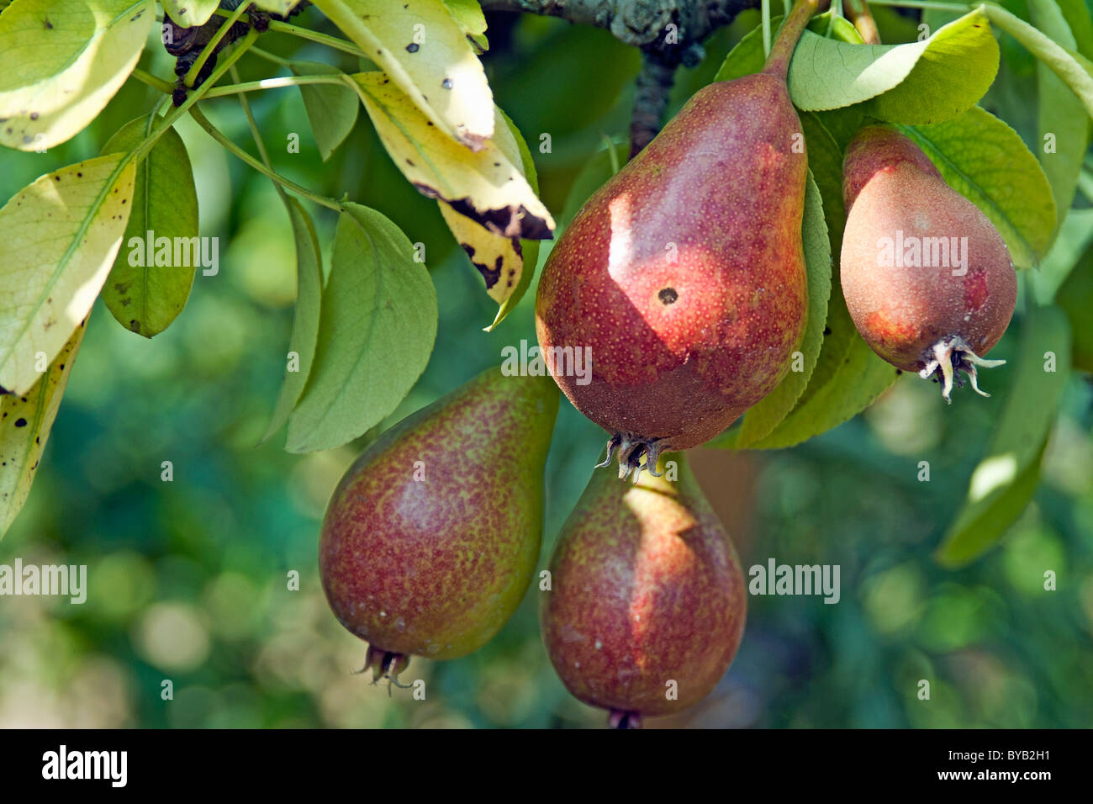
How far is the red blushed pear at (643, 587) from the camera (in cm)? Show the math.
Endpoints: (667, 456), (667, 716)
Physical size ≈ 6.4 cm
Size in pixels = 716 - 456 = 260 px
Focal length ≈ 2540 px
Depth = focal length · physical size / size in pixels = 2540 · 6.4 / 260 = 62.5 cm
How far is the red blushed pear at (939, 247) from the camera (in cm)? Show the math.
Endpoints: (868, 126), (985, 394)
Physical size ≈ 6.4 cm
Size in pixels = √((985 - 868)² + (394 - 126)²) = 292 px
Depth = focal length · physical size / size in pixels = 2540 · 6.4 / 292 = 55.7 cm
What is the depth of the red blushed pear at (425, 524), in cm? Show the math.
Endpoints: (460, 386), (460, 657)
Physical size ≈ 6.6 cm
Size in pixels = 657 - 386 = 271 px
Depth = focal length · physical size / size in pixels = 2540 · 6.6 / 271 = 61.9 cm
